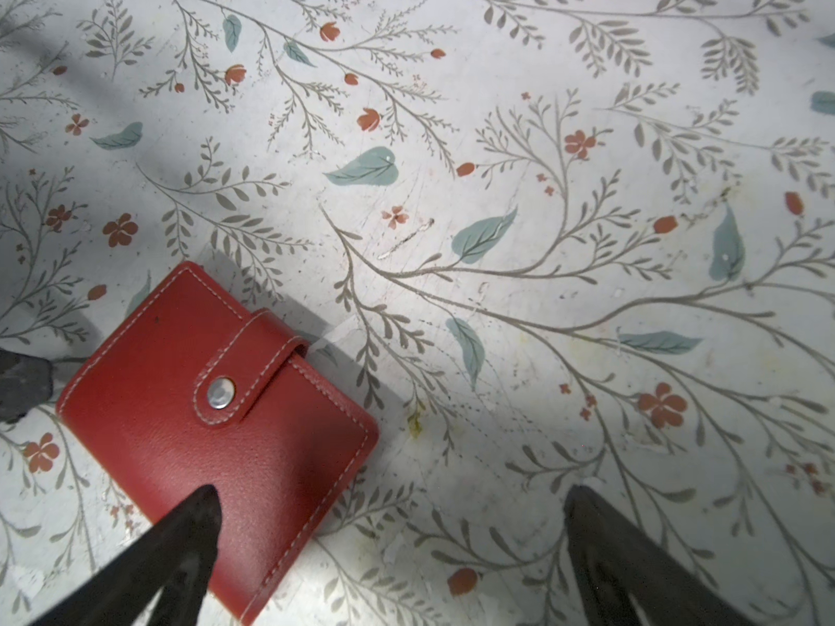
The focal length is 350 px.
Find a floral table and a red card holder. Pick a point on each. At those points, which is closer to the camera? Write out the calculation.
Floral table: pixel (563, 272), depth ≈ 14.4 cm
Red card holder: pixel (216, 429), depth ≈ 12.2 cm
Depths: 12.2 < 14.4
Closer to the camera: red card holder
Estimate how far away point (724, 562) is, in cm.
11.8
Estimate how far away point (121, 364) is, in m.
0.132
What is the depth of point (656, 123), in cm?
15.4
